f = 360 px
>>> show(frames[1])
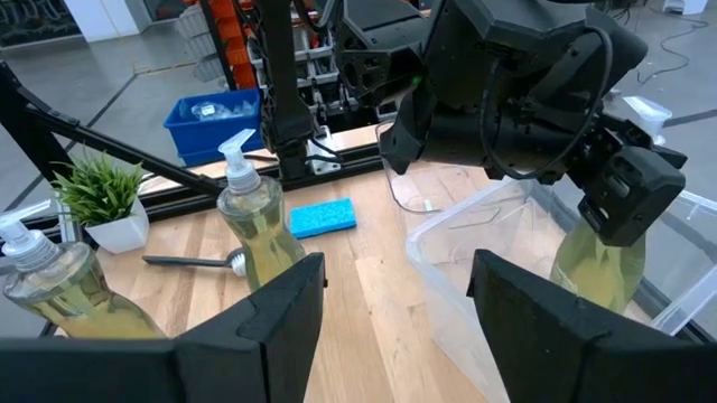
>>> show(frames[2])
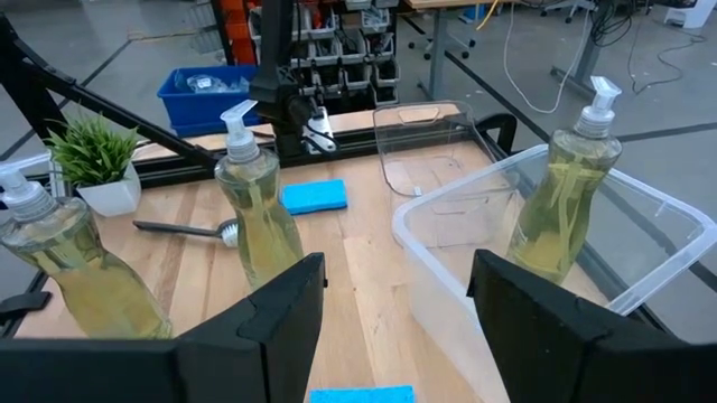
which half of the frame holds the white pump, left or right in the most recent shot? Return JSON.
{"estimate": "left"}
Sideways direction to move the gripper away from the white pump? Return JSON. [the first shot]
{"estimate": "right"}
